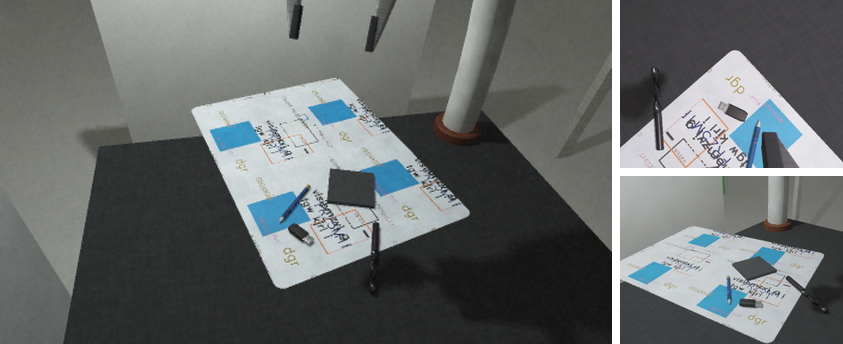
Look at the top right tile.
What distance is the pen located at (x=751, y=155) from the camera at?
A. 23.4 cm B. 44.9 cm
B.
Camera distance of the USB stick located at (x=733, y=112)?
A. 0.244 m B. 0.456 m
B.
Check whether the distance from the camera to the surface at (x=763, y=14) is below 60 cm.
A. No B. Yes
B.
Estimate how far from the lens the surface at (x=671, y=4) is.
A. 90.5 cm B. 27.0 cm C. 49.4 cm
C.
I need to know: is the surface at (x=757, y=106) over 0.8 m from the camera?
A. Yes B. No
B.
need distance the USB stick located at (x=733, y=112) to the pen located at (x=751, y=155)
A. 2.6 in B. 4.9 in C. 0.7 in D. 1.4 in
A.
